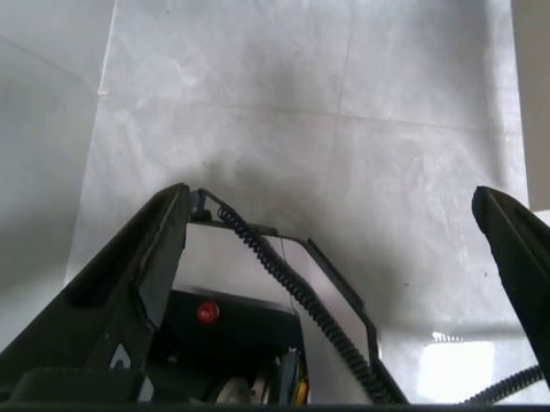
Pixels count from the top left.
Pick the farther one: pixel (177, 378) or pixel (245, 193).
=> Pixel (245, 193).
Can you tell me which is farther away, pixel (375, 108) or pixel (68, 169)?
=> Pixel (68, 169).
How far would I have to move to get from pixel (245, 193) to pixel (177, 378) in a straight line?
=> 381 millimeters.
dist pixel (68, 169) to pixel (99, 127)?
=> 118 millimeters.
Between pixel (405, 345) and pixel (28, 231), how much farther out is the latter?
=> 108 millimeters.
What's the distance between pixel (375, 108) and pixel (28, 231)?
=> 741 millimeters.
